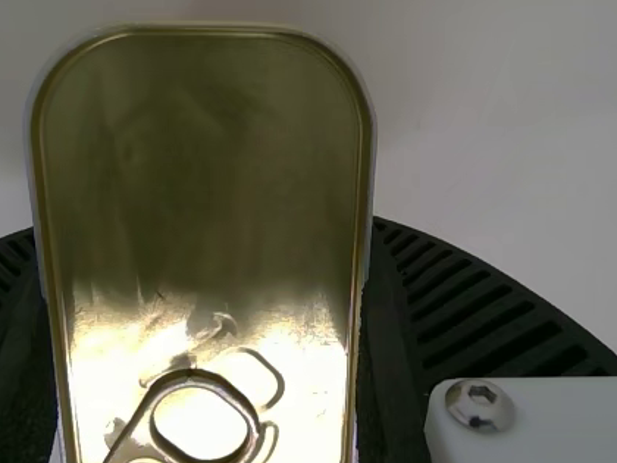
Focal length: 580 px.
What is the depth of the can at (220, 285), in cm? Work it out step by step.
Real size ≈ 5.2 cm
Edges: (43, 285), (362, 285)
Size in the image = 362 - 43 = 319 px
Depth = focal length · real size / size in the image = 580 · 5.2 / 319 = 9.5 cm
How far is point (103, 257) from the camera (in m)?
0.093
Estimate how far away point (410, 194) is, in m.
0.163
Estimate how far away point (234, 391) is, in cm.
9.8
